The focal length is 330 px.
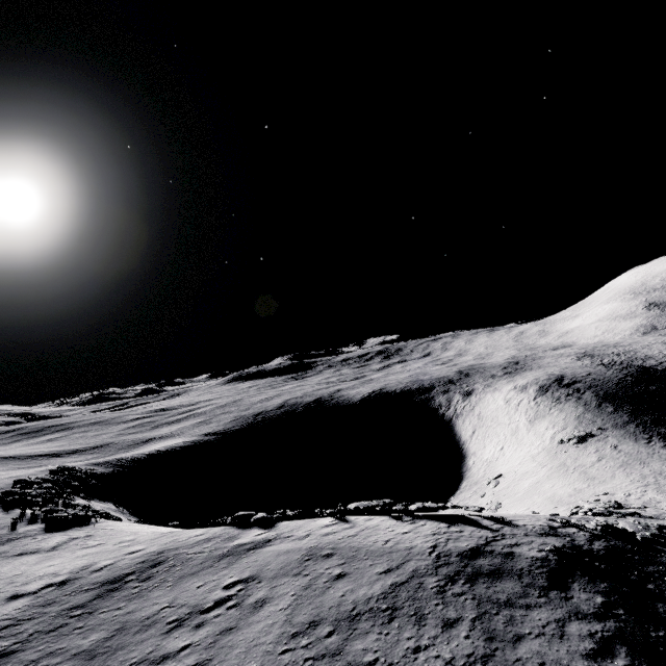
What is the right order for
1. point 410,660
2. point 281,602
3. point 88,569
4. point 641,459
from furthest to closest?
point 641,459 > point 88,569 > point 281,602 > point 410,660

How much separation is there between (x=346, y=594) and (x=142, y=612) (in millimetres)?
7770

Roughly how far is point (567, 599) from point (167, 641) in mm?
13292

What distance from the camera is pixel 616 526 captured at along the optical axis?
18.2 m

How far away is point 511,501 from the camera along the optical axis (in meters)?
47.1

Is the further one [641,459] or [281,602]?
[641,459]

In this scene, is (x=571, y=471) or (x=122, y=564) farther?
(x=571, y=471)

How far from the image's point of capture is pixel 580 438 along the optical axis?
5272 centimetres

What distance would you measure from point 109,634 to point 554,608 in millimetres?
15053

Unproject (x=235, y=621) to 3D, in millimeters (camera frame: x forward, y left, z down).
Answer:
(11266, 3292, 9769)

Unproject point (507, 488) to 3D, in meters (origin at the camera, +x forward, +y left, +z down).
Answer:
(52.19, -27.32, 24.38)

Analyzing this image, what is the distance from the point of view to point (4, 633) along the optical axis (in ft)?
41.4

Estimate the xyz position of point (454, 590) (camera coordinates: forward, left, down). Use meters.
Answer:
(11.52, -4.20, 8.91)

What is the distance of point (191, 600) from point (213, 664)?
360cm

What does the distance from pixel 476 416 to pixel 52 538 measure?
7583 centimetres

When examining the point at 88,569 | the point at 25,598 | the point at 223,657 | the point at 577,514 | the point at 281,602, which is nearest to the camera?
the point at 223,657

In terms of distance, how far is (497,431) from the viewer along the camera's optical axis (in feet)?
225

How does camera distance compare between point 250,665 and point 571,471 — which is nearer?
point 250,665

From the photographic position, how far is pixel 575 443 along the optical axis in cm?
5222

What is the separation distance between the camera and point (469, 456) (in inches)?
2719

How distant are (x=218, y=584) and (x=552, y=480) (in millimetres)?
49662

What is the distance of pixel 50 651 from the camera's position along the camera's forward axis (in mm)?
11266

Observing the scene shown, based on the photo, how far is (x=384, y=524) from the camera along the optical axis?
673 inches
